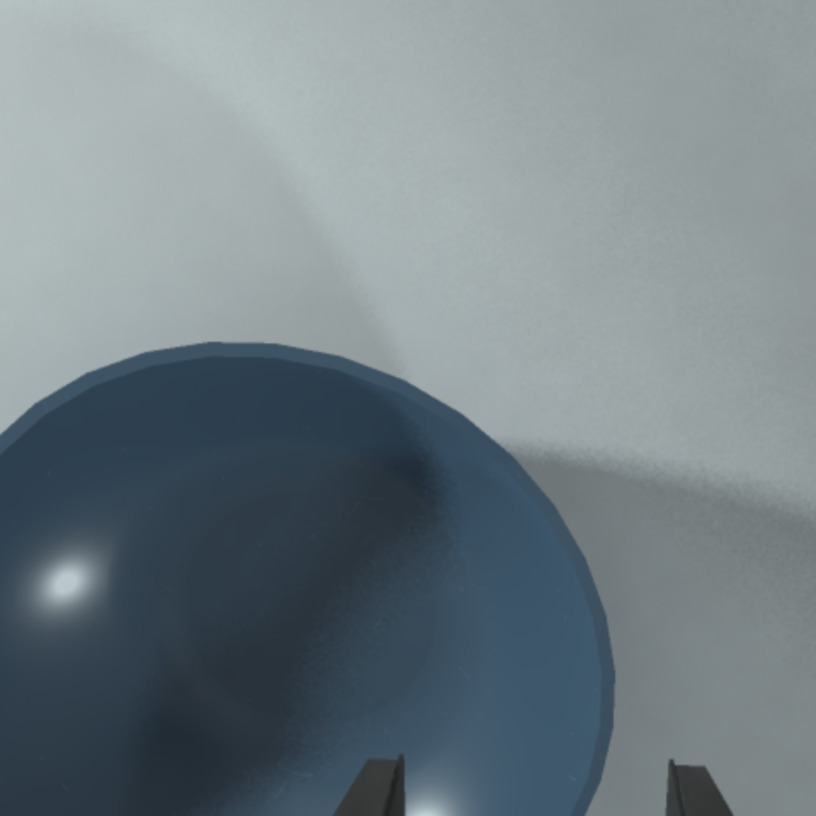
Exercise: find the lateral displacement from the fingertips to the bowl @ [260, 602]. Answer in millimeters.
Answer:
72 millimeters to the left
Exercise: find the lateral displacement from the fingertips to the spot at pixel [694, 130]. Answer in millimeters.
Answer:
35 millimeters to the right
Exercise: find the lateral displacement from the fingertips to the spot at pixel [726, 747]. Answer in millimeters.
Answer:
50 millimeters to the right
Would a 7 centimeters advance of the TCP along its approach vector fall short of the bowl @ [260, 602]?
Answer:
Yes
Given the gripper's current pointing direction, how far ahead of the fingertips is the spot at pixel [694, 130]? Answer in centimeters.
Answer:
~10.7 centimeters
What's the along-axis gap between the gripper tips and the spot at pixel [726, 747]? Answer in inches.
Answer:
~4.0 inches
